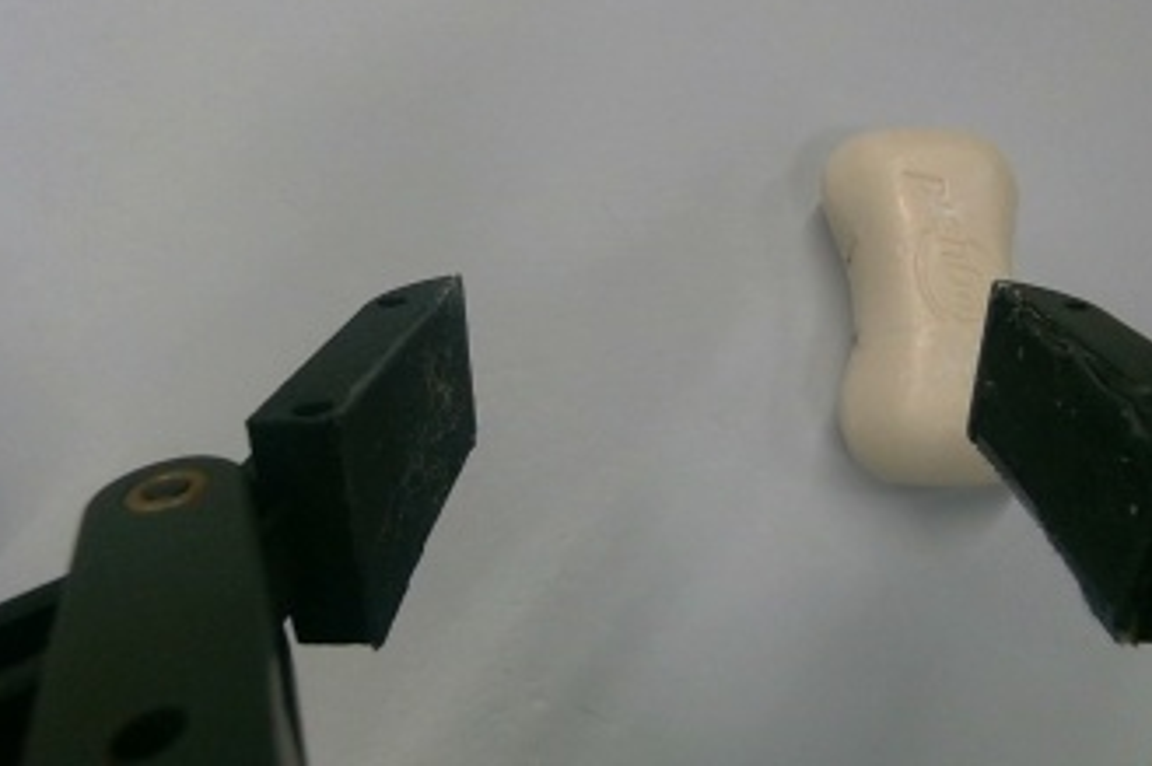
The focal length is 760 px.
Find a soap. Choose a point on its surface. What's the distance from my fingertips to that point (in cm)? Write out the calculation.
Where the fingertips would meet: pixel (709, 313), depth ≈ 10.8 cm
Soap: pixel (919, 183), depth ≈ 18.4 cm
Forward = object depth − fingertip depth = 18.4 − 10.8 = 7.6 cm
Right of the fingertips ≈ 5.4 cm
Down from the fingertips ≈ -3.5 cm
Distance = √(forward² + right² + down²) = √(7.6² + 5.4² + (-3.5)²) = 10.0 cm
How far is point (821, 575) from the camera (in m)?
0.187
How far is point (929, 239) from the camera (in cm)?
18.0
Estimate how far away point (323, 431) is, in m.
0.072
